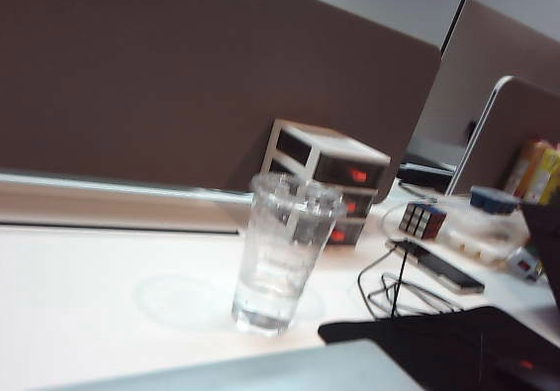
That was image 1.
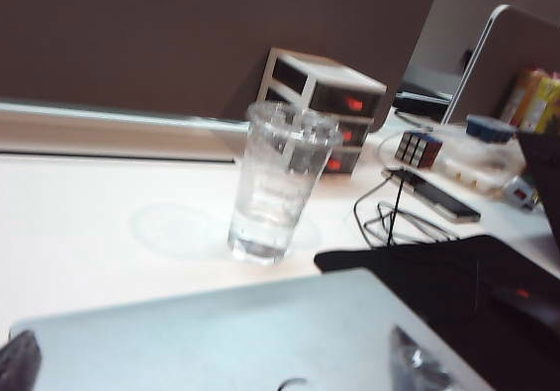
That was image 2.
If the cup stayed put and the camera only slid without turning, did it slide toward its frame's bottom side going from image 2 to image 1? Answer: no
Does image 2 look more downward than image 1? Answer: yes
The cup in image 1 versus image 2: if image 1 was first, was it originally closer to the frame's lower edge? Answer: yes
